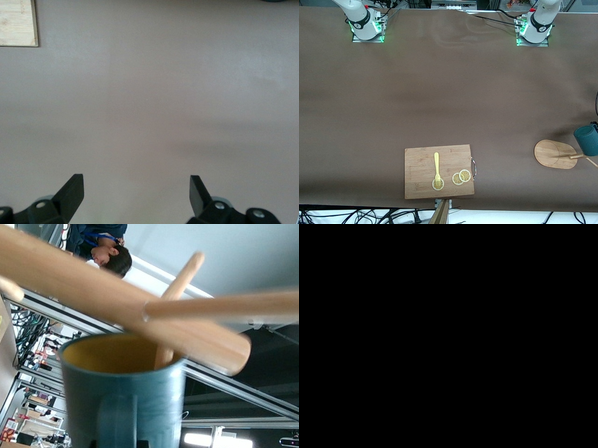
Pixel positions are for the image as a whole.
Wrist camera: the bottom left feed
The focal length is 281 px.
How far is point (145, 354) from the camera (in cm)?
18.9
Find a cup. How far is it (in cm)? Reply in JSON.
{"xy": [120, 390], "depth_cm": 13.2}
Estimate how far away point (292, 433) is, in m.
1.064
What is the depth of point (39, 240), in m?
0.131
